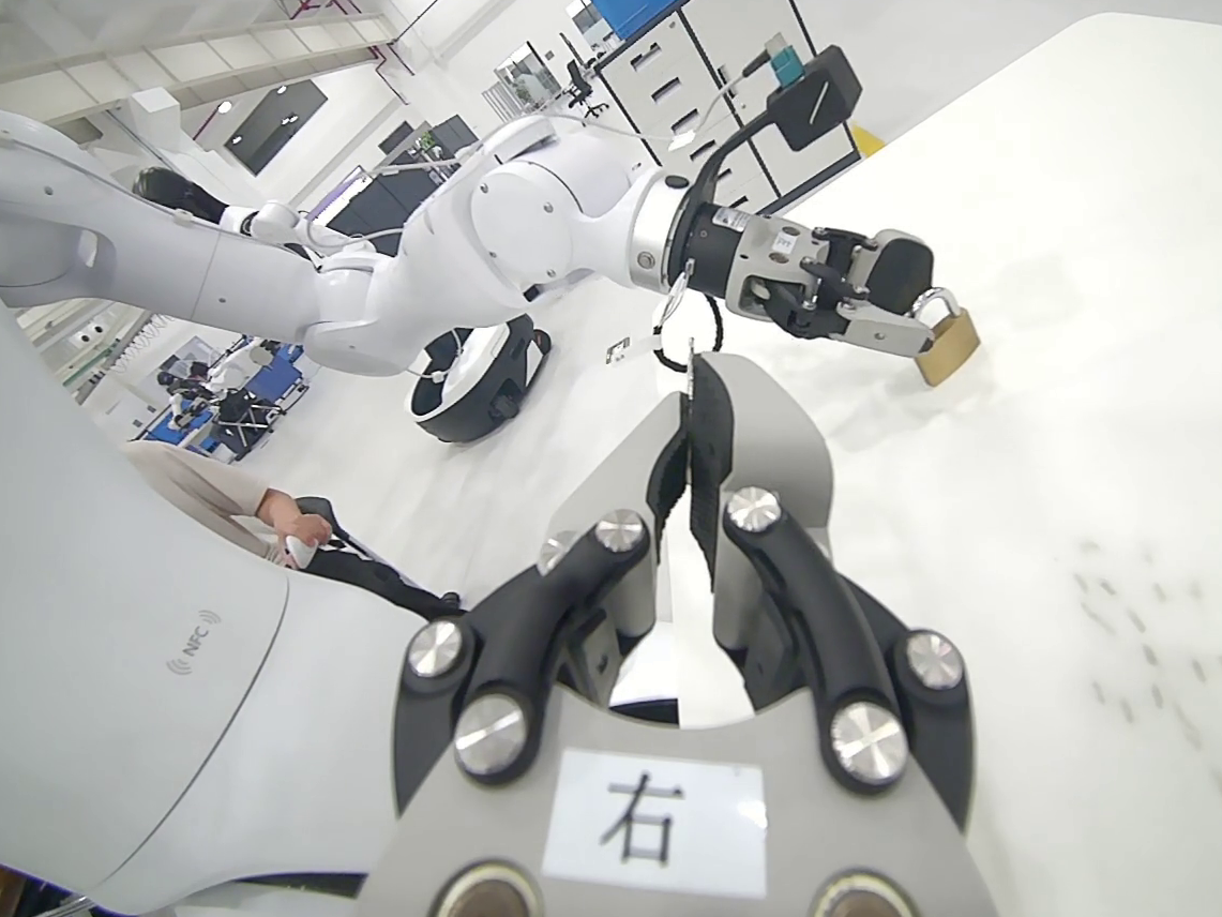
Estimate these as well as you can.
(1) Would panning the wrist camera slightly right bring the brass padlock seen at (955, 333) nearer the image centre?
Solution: yes
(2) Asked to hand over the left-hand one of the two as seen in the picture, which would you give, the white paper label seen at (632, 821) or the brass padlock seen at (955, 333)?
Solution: the white paper label
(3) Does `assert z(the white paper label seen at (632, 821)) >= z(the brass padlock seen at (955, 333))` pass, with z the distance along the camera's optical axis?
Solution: no
